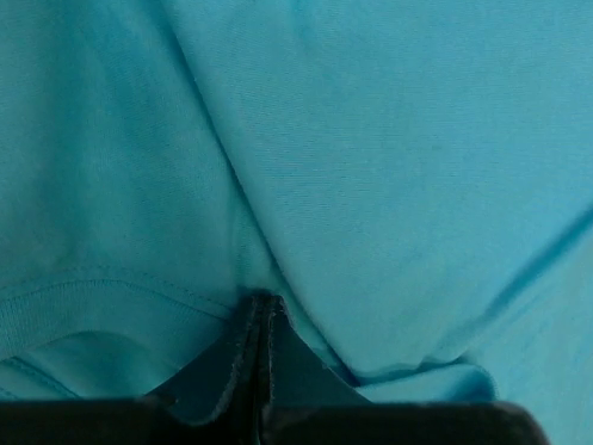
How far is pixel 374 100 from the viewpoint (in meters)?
0.14

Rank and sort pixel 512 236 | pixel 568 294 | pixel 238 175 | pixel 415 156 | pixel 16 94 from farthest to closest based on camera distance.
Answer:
pixel 568 294, pixel 512 236, pixel 415 156, pixel 238 175, pixel 16 94

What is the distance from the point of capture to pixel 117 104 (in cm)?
12.0

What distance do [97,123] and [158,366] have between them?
0.252 feet

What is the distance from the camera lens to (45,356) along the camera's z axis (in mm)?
135

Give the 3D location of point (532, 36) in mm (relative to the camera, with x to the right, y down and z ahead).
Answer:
(80, -63, 156)

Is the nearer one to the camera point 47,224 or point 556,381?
point 47,224

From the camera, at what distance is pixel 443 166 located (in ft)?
0.52

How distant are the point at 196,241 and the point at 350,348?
71mm

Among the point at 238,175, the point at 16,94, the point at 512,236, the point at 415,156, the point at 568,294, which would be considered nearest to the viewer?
the point at 16,94

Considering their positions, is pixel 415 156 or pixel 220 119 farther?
pixel 415 156

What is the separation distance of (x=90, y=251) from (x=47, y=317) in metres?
0.02

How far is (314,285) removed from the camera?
6.06 inches

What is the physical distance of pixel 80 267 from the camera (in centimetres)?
13.0

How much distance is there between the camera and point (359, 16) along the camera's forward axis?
0.13 meters

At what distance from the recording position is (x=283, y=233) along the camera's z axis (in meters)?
0.14

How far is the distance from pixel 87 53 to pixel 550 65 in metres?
0.15

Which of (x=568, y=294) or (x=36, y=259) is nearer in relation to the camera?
(x=36, y=259)

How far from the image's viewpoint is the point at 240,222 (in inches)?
5.51

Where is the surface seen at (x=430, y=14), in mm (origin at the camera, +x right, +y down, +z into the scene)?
(41, -63, 142)

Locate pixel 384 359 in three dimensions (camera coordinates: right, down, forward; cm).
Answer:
(3.3, 5.2, 17.5)

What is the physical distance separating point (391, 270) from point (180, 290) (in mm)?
72
